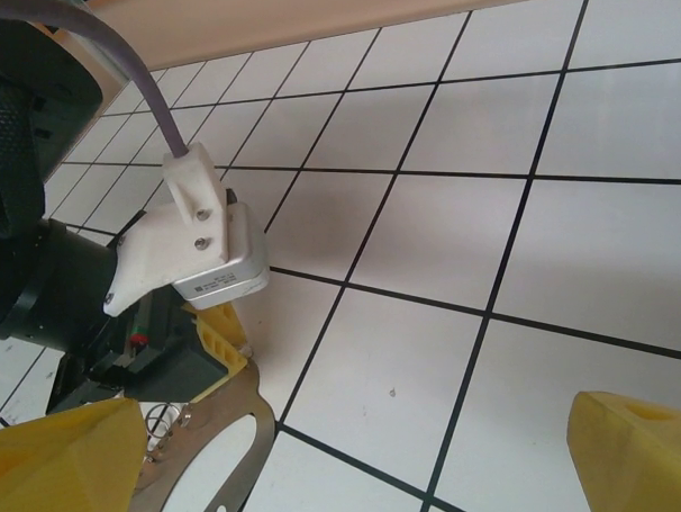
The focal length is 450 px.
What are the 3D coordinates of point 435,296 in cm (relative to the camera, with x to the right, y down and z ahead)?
(5.8, 2.5, 27.1)

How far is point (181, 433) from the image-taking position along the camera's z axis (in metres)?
0.302

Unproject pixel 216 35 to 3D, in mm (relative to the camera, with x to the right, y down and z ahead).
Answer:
(-187, -332, 666)

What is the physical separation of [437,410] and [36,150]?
0.215 meters

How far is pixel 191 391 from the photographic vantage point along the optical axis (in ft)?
0.802

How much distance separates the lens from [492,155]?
1.015ft

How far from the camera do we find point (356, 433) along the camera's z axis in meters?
0.246

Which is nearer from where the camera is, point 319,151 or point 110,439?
point 110,439

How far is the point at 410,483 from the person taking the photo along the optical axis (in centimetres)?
22.0

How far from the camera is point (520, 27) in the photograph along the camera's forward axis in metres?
0.369

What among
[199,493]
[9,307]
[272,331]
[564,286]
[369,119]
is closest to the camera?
[9,307]

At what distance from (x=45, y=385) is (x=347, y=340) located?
0.998 feet

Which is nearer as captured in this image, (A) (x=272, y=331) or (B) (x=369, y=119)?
(A) (x=272, y=331)

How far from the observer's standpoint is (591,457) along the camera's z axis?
0.277 feet

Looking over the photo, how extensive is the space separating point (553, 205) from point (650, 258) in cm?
6.1

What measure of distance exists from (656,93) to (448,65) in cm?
16.5

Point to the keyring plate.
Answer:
(216, 459)

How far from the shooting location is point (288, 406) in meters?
0.276
